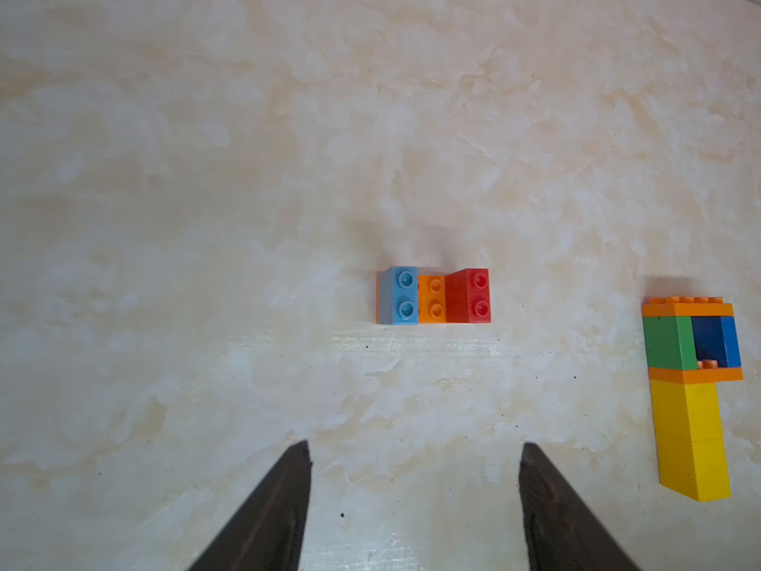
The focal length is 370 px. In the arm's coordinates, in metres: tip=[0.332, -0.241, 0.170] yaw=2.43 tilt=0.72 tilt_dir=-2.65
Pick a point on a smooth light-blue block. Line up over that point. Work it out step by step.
Smooth light-blue block: at (397, 281)
Spot straight below the gripper: (342, 379)
Offset right in the picture: about 0.025 m
Offset up in the picture: about 0.056 m
Picture right, in the arm's axes = (cos(yaw), sin(yaw)) = (cos(2.43), sin(2.43)) = (-0.757, 0.653)
Picture up, in the arm's axes = (-sin(yaw), cos(yaw)) = (-0.653, -0.757)
Move = offset right * picture right + offset up * picture up = 0.025 * (-0.757, 0.653) + 0.056 * (-0.653, -0.757) = (-0.055, -0.026) m
New position = tip + move = (0.332, -0.241) + (-0.055, -0.026) = (0.277, -0.267) m
Distance to move = sqrt((-0.055)^2 + (-0.026)^2) = 0.061 m
Lined up already (within 0.02 m)? 0.061 >= 0.02, so no
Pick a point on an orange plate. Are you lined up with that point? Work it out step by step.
Orange plate: at (696, 376)
Spot straight below the gripper: (342, 379)
Offset right in the picture: about 0.268 m
Offset up in the picture: about -0.004 m
Picture right, in the arm's axes = (cos(yaw), sin(yaw)) = (cos(2.43), sin(2.43)) = (-0.757, 0.653)
Picture up, in the arm's axes = (-sin(yaw), cos(yaw)) = (-0.653, -0.757)
Move = offset right * picture right + offset up * picture up = 0.268 * (-0.757, 0.653) + (-0.004) * (-0.653, -0.757) = (-0.200, 0.178) m
New position = tip + move = (0.332, -0.241) + (-0.200, 0.178) = (0.132, -0.063) m
Distance to move = sqrt((-0.200)^2 + 0.178^2) = 0.268 m
Lined up (within 0.02 m)? 0.268 >= 0.02, so no
